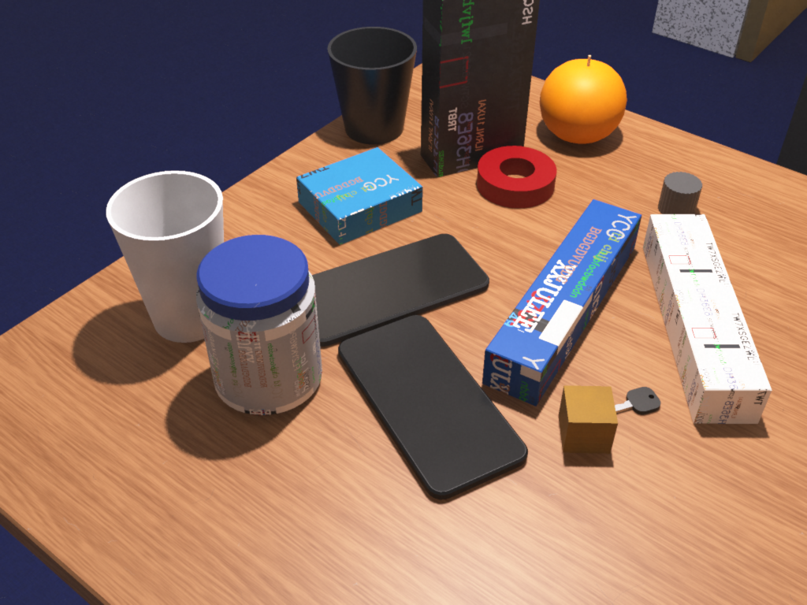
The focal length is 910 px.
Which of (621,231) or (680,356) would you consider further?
(621,231)

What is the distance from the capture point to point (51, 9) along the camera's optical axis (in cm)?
294.0

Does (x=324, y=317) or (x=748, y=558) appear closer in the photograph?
(x=748, y=558)

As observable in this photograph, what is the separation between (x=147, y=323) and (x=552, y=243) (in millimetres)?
338

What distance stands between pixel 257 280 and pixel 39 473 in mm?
196

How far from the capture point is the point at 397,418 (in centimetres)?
62.6

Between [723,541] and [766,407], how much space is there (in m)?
0.123

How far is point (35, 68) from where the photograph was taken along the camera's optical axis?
2.657 meters

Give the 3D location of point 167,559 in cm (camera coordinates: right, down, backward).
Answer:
(-14.4, 15.7, -55.6)

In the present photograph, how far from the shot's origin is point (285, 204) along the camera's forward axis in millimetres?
816

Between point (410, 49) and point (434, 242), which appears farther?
point (410, 49)

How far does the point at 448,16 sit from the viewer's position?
739mm

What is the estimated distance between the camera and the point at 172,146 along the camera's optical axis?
7.757ft

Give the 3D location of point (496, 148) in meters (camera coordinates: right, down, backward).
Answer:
(0.086, -0.143, -0.847)

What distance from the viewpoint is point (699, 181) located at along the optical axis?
0.792 m

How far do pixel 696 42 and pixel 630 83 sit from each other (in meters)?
0.320

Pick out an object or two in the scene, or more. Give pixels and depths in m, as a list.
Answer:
- cap [679,194]: 0.781 m

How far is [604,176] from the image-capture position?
0.847 metres
